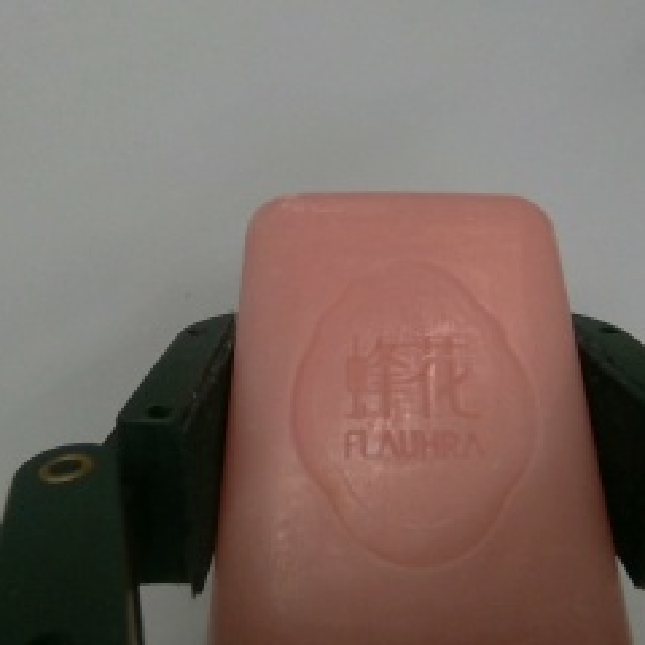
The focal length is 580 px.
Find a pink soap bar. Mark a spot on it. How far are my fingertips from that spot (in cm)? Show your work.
Where the fingertips would meet: at (389, 356), depth ≈ 11.2 cm
Pink soap bar: at (412, 530), depth ≈ 6.4 cm
Ahead = object depth - fingertip depth = 6.4 - 11.2 = -4.8 cm
Right of the fingertips ≈ -0.2 cm
Down from the fingertips ≈ 1.7 cm
Straight-line distance = √(ahead² + right² + down²) = √((-4.8)² + (-0.2)² + 1.7²) = 5.1 cm
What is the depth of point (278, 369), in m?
0.07
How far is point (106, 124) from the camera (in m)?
0.18
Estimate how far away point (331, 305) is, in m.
0.07
